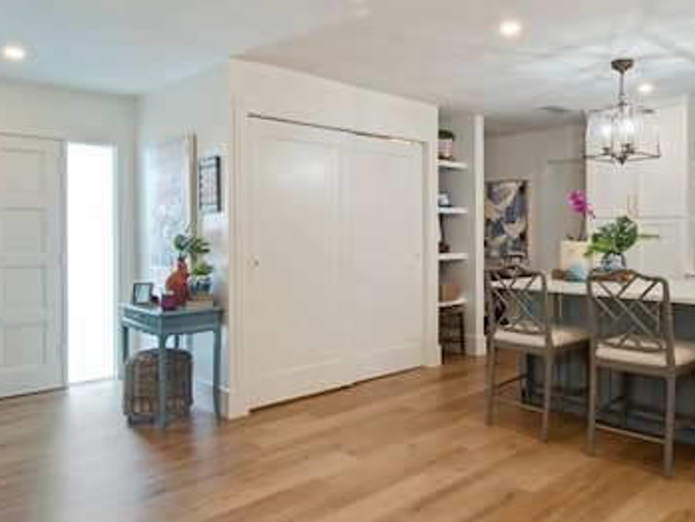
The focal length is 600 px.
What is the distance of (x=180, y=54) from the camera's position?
4078 millimetres

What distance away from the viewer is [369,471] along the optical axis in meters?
3.23

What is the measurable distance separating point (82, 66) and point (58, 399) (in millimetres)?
2496

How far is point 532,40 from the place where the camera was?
11.6 feet

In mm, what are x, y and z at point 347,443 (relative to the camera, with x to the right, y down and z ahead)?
(19, 1083, 3656)

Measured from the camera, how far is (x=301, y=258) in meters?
4.58

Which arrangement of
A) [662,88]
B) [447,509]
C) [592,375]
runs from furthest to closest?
[662,88] → [592,375] → [447,509]

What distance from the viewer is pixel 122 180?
17.9ft

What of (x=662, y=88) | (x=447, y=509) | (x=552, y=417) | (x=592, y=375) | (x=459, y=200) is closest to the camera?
(x=447, y=509)

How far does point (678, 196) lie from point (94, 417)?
489 centimetres

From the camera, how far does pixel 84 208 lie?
5.36 meters

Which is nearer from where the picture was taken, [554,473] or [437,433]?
[554,473]

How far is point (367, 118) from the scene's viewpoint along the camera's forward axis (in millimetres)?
4936

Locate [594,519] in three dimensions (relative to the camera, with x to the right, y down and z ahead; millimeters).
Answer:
(1087, 1127, 2558)

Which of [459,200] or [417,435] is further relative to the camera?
[459,200]

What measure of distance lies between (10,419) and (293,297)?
6.70 feet

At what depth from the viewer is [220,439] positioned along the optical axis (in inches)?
151

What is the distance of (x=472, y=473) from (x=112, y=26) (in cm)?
318

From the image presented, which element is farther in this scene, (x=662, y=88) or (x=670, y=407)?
(x=662, y=88)

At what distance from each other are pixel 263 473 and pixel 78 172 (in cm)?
331

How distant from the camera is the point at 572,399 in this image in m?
3.90

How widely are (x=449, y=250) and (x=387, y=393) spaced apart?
1921 millimetres

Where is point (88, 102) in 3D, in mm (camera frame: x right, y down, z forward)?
(-2132, -1337, 5252)
